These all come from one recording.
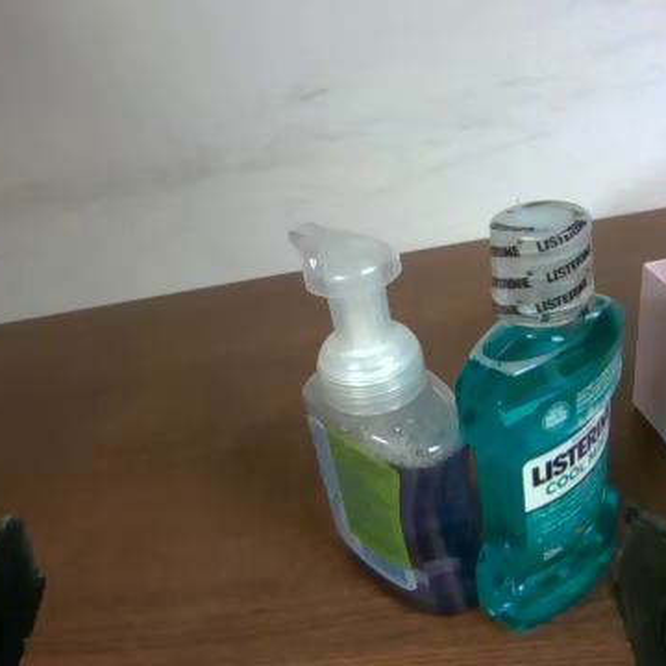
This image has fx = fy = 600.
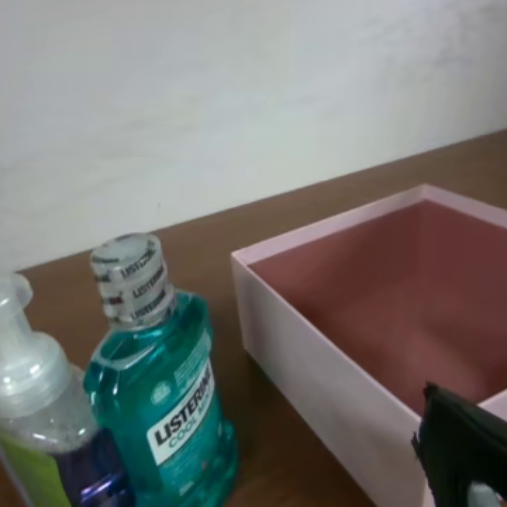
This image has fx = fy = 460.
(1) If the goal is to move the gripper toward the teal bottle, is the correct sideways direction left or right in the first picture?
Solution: right
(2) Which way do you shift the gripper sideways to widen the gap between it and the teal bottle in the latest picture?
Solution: right
